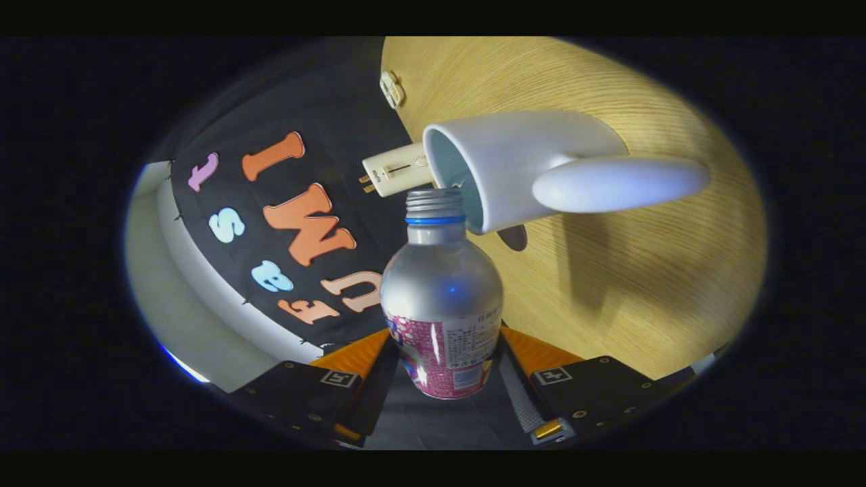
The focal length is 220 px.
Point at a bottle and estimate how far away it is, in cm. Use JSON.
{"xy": [440, 289], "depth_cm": 9.5}
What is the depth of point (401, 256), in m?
0.107
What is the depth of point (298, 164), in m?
0.647
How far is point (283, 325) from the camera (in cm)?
114.5
